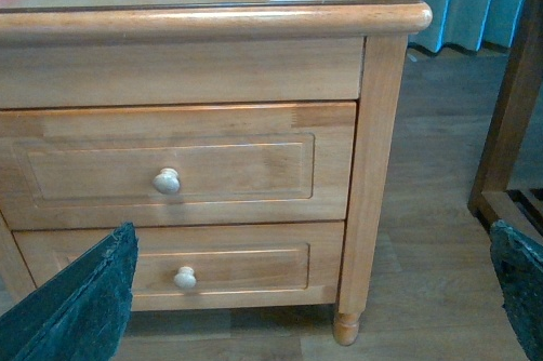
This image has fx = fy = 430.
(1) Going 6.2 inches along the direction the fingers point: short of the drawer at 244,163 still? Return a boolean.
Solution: True
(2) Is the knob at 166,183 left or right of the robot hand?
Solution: Left
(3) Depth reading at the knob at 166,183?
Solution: Roughly 16.1 inches
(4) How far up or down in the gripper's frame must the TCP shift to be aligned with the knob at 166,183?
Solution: 6.8 inches down
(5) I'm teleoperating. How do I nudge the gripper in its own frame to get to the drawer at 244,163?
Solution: 1.4 inches left, 6.6 inches down and 11.1 inches forward
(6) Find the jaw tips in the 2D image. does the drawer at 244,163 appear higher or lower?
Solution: Higher
